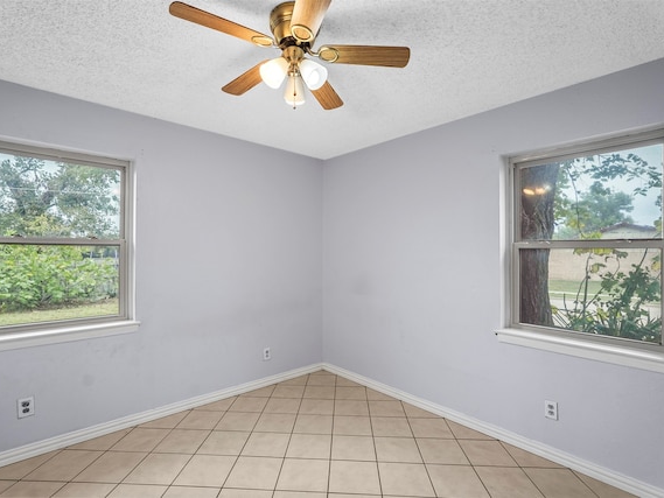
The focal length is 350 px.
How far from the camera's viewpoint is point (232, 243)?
3.36m

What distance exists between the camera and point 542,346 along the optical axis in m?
2.40

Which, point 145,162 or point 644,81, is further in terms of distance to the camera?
point 145,162

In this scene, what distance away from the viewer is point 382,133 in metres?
3.23

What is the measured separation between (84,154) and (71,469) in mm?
2183

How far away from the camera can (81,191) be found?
8.70 ft

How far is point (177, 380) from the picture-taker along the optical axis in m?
3.00

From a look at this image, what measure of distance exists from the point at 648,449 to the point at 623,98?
6.72ft

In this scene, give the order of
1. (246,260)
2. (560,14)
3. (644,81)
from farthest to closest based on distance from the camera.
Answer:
(246,260), (644,81), (560,14)

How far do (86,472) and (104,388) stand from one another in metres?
0.60

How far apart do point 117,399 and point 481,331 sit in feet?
9.50

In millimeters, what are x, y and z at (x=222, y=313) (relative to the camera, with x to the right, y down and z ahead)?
(-1044, 611, 3278)

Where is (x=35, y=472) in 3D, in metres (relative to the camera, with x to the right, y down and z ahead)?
(-1.85, 1.40, 2.14)

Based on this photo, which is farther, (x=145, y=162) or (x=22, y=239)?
(x=145, y=162)

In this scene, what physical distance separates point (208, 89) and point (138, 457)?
2.55 meters

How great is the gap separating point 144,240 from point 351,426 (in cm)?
226

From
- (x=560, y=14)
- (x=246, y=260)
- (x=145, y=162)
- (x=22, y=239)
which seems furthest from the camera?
(x=246, y=260)

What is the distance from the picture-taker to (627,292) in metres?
2.20

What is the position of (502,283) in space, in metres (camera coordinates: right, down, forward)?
(1.30, 0.27, 2.63)

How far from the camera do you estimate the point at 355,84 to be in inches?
90.2

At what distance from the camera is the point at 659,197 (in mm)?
2069

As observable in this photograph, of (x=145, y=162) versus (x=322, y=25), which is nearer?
(x=322, y=25)

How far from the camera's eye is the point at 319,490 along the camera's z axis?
6.65 feet
